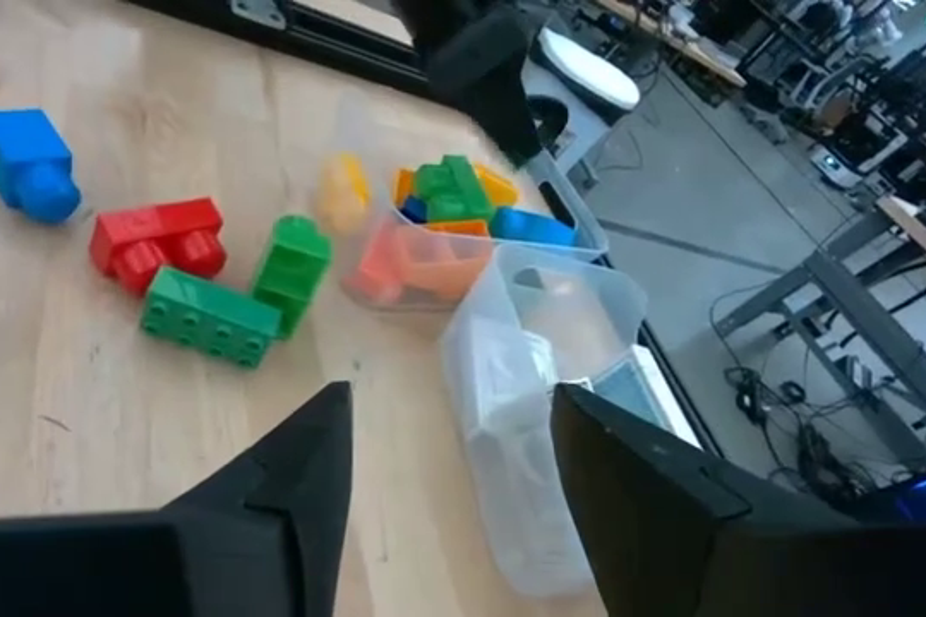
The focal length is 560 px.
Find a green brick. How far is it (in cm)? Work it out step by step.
Position in the image: (203, 316)
Endpoints: (146, 295), (272, 341)
Apparent span = sqrt((272 - 146)**2 + (341 - 295)**2) = 134 px
Physical span ~ 6.3 cm
Distance = focal length * physical span / apparent span = 560 * 6.3 / 134 = 26.3 cm
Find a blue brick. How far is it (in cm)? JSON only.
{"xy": [23, 155], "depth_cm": 27.3}
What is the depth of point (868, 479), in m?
2.319
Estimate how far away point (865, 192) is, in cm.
434.1
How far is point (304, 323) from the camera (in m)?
0.338
